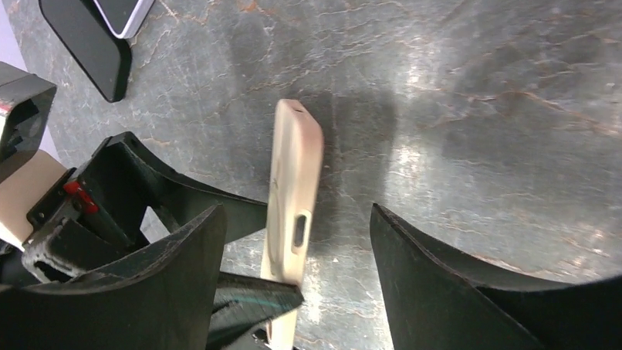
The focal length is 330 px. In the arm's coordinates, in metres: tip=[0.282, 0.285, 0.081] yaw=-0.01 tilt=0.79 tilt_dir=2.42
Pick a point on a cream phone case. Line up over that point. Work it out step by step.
Cream phone case: pixel (297, 151)
Going straight down, the gripper lands at: (313, 202)
Error right in the image ≈ -0.008 m
Error up in the image ≈ 0.024 m
Image right, in the arm's axes = (cos(yaw), sin(yaw)) = (cos(-0.01), sin(-0.01)) = (1.000, -0.010)
Image up, in the arm's axes = (-sin(yaw), cos(yaw)) = (0.010, 1.000)
Move = error right × image right + error up × image up = -0.008 × (1.000, -0.010) + 0.024 × (0.010, 1.000) = (-0.008, 0.024) m
Target = tip + move = (0.282, 0.285) + (-0.008, 0.024) = (0.274, 0.309) m
Distance to move = √((-0.008)² + 0.024²) = 0.025 m
Already lined up (within 0.02 m)? 0.025 ≥ 0.02, so no
